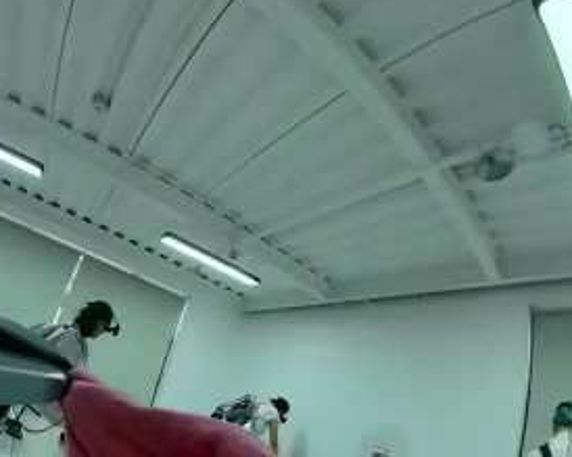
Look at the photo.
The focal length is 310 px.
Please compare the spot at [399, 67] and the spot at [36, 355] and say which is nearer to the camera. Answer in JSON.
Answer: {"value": "spot at [36, 355]"}
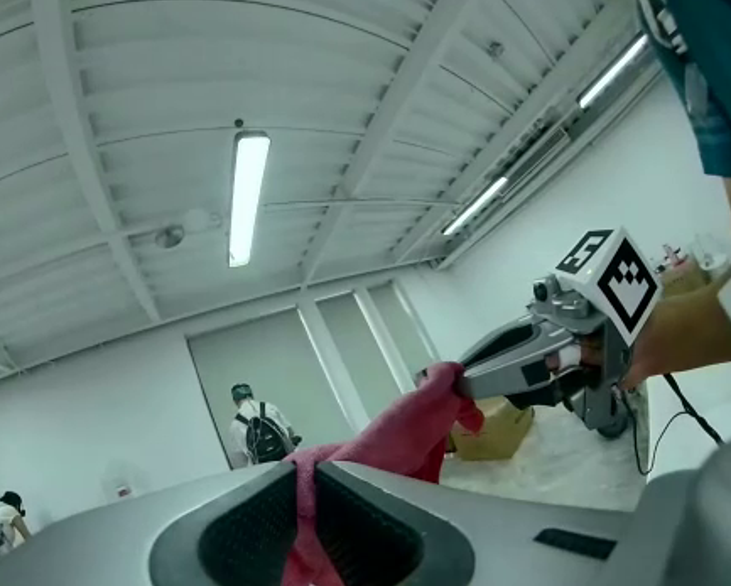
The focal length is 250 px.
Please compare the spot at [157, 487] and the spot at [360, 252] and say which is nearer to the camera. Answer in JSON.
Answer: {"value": "spot at [157, 487]"}
